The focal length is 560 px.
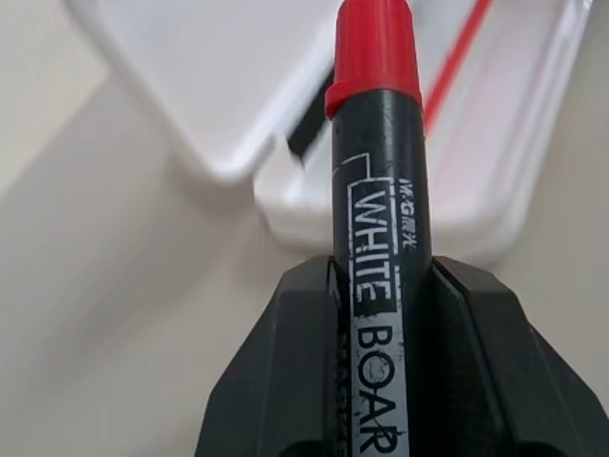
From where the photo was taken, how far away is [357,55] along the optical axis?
4.36 inches

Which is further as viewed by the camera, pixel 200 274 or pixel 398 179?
pixel 200 274

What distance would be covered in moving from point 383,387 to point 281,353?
1.9 centimetres

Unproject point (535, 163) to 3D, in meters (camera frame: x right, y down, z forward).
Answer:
(0.075, -0.021, 0.176)

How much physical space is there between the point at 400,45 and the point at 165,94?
0.264 ft

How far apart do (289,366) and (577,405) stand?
3.3cm

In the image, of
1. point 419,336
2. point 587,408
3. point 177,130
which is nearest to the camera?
point 587,408

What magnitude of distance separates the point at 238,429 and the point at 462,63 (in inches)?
8.16

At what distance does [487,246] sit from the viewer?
0.159 m

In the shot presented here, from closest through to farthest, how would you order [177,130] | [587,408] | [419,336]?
1. [587,408]
2. [419,336]
3. [177,130]

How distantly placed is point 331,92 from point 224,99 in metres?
0.075

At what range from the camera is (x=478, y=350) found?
66 mm

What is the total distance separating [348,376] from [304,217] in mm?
116

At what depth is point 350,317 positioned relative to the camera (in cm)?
8.5

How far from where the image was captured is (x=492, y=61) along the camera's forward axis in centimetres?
22.6

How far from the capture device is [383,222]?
9.1cm

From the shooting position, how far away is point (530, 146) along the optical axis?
0.591ft

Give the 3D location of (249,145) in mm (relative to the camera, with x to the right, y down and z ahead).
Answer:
(-18, -27, 186)

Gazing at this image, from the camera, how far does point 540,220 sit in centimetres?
16.0

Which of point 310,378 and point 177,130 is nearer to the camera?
point 310,378

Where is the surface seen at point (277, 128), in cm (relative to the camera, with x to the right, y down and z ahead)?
(-0.9, -3.4, 19.4)

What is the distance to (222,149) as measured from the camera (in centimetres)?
18.0
